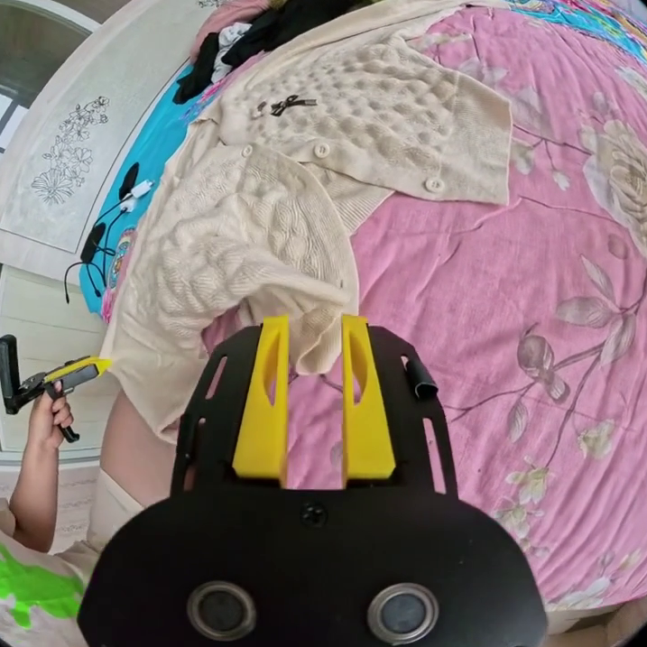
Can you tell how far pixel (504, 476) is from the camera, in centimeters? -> about 12.8 cm
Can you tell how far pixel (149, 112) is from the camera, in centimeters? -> about 54.4 cm
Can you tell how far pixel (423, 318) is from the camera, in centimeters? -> about 16.7 cm
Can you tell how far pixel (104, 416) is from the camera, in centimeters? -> about 88.8 cm
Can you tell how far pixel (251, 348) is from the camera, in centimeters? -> about 9.3 cm
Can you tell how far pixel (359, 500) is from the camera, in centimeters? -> about 4.8 cm
